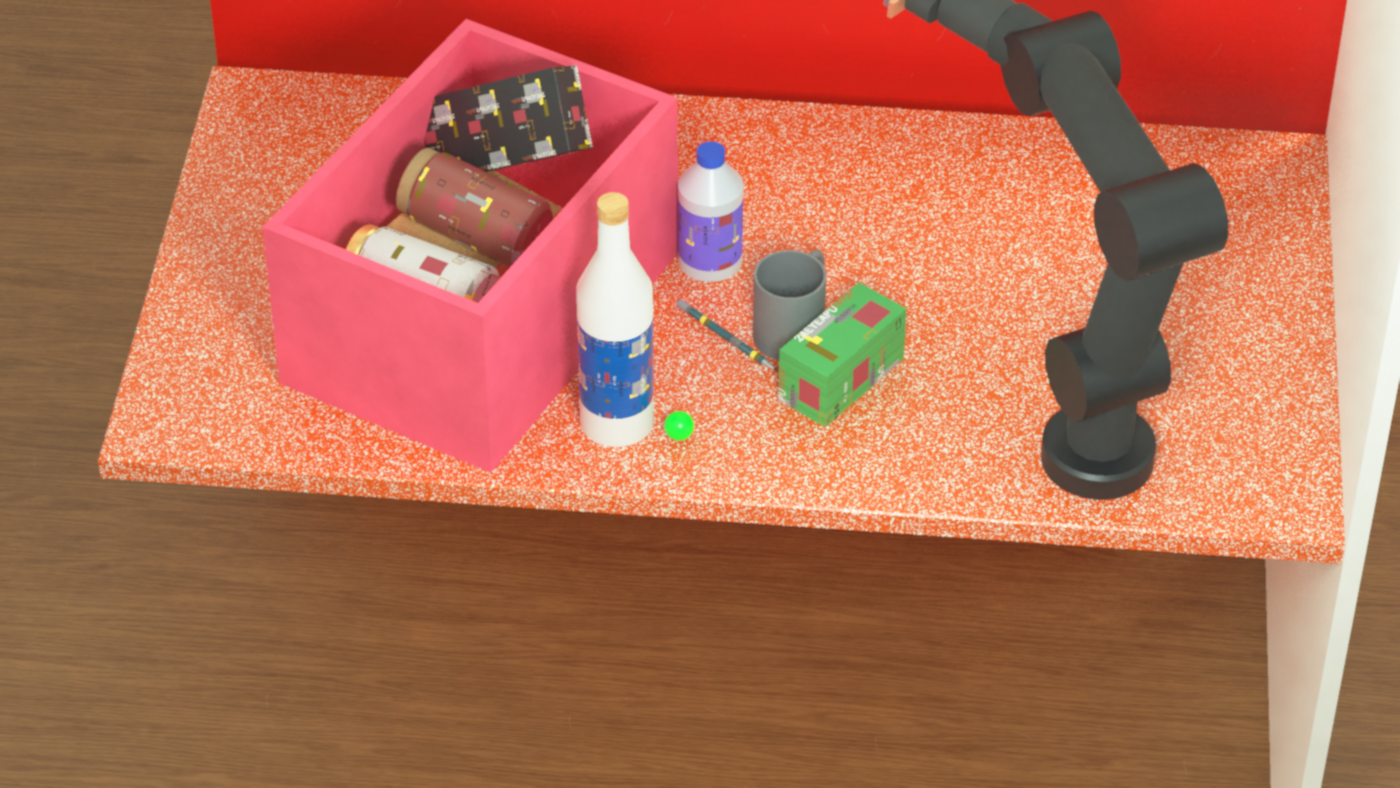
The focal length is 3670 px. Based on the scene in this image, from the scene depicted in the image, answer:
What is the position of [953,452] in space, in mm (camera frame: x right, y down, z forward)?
(259, 60, 3759)

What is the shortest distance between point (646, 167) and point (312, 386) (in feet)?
1.357

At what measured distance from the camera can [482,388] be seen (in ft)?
11.989

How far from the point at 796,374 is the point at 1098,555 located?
87.3 centimetres

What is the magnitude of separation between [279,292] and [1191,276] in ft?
3.217

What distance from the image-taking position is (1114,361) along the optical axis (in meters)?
3.586

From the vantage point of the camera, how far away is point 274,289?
3.728 m

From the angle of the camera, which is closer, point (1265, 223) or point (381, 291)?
point (381, 291)

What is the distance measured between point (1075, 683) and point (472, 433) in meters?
0.991

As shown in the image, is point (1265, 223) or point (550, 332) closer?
point (550, 332)

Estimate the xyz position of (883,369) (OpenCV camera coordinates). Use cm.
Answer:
(19.1, -2.6, 382.7)

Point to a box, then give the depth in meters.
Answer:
(842, 354), 3.753 meters

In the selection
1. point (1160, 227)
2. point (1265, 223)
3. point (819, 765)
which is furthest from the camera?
point (819, 765)

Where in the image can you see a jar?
(471, 206)

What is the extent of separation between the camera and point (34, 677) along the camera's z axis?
436.9cm

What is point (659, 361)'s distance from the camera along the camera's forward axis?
3.852 m

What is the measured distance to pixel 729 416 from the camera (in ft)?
12.450

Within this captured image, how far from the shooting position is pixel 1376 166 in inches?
142.39

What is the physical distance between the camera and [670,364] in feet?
12.629
